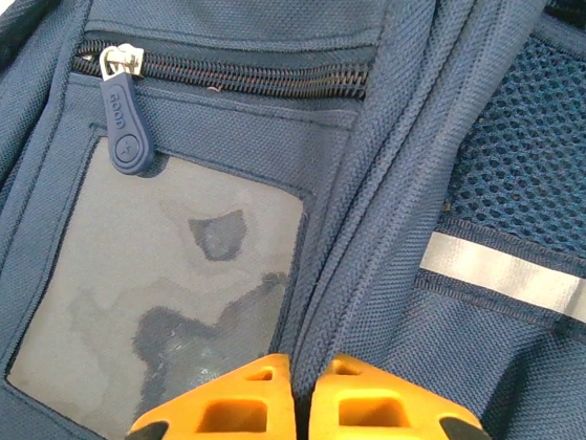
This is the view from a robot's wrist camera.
the surface at (x=326, y=404) camera distance:
68 mm
the surface at (x=218, y=183) depth (from camera):
144 mm
depth to the surface at (x=495, y=223):
113 mm
less depth (the surface at (x=323, y=69) vs the surface at (x=22, y=9)):
the surface at (x=323, y=69)
distance from the surface at (x=326, y=404) to the surface at (x=528, y=430):
69 mm
